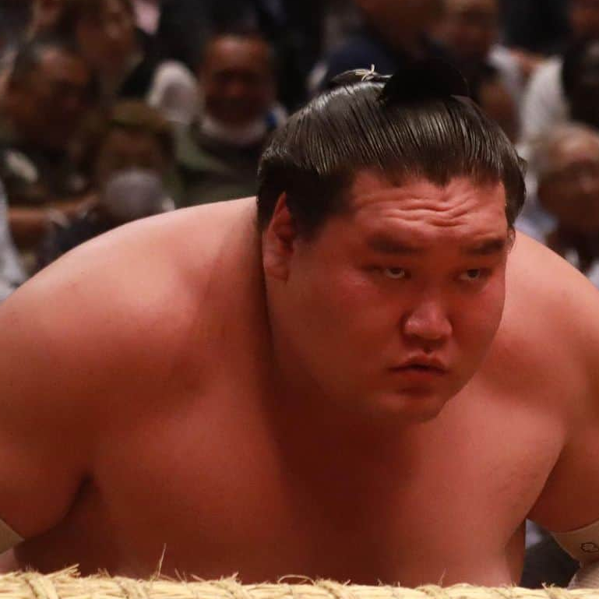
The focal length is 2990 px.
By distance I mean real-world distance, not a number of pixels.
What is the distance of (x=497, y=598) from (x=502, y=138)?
0.57 m

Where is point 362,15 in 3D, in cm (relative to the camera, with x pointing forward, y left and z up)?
(769, -16, 73)

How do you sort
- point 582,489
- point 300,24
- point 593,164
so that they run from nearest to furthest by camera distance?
point 582,489 → point 593,164 → point 300,24

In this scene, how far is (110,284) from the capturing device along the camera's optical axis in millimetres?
2783

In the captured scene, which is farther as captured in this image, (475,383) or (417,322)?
(475,383)

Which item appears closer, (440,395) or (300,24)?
(440,395)

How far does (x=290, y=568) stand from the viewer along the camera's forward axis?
2887mm

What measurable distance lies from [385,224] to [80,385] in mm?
383

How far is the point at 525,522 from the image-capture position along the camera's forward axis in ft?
10.7

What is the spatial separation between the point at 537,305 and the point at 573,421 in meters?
0.14

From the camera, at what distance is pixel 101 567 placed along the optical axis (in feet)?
9.63

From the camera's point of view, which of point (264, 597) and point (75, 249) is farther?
point (75, 249)

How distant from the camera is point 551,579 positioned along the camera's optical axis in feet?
12.4

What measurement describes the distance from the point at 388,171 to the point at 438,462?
0.50 meters

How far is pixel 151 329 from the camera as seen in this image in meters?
2.76

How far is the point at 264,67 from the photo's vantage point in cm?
725

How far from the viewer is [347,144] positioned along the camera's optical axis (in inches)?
102

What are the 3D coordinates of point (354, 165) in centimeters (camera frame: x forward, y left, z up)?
(256, -5, 11)

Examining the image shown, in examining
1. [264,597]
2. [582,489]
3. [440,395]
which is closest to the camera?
[264,597]

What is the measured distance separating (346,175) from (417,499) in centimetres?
49

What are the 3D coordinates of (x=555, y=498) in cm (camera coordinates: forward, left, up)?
(313, -27, -21)

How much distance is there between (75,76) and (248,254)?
4.30 meters

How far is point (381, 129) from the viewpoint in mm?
2566
